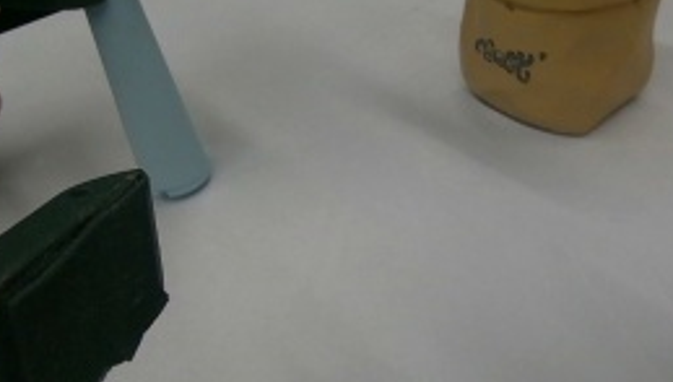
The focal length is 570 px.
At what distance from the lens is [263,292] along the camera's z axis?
0.208 meters

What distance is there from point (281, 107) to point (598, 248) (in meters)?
0.175

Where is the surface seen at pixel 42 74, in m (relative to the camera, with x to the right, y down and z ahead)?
(-0.194, -0.078, 0.390)

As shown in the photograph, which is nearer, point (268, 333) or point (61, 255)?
point (61, 255)

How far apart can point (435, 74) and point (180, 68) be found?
0.534ft

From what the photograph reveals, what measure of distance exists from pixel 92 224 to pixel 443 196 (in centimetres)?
16.6

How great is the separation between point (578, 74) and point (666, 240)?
0.071m

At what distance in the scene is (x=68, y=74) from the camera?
15.06 inches

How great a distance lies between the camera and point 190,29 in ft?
1.311

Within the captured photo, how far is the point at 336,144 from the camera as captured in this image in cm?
26.5

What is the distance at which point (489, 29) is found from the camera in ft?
0.749

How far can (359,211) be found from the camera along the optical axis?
0.746ft

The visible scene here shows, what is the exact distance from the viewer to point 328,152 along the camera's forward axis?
261mm

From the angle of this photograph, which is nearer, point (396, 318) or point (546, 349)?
point (546, 349)

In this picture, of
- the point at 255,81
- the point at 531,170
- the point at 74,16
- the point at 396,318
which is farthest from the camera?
the point at 74,16

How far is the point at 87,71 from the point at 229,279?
23.5cm

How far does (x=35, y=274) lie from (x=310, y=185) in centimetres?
18.2

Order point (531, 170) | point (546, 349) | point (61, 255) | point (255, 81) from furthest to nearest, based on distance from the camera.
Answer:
1. point (255, 81)
2. point (531, 170)
3. point (546, 349)
4. point (61, 255)

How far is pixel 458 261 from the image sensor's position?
197 millimetres

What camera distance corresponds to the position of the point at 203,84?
1.106ft

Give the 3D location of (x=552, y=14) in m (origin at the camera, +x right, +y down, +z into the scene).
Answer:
(0.080, -0.065, 0.200)

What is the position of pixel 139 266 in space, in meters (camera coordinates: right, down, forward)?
(-0.028, 0.011, 0.084)

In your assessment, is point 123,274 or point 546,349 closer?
point 123,274
